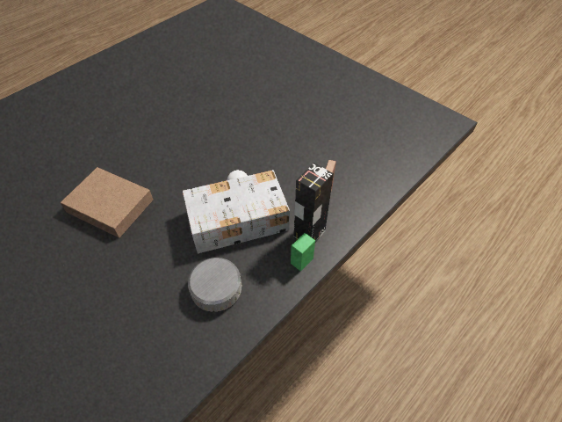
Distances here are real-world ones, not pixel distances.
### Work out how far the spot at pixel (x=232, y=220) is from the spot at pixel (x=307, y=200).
Approx. 14 centimeters.

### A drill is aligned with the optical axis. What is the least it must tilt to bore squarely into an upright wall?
Approx. 53 deg.

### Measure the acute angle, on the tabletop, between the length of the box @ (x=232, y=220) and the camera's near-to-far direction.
Approx. 73 deg.

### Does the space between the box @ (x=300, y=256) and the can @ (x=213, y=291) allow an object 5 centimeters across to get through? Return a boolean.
True

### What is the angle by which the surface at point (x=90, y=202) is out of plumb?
Approx. 90 deg.

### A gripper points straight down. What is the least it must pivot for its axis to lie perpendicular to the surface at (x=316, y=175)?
Approx. 0 deg.

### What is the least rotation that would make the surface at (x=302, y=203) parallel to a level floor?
Approx. 90 deg.

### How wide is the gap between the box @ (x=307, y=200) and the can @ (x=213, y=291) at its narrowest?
Approx. 12 centimeters.

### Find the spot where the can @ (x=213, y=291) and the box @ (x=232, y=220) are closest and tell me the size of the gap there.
Approx. 3 centimeters.

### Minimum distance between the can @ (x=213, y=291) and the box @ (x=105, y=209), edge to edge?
Approx. 17 centimeters.

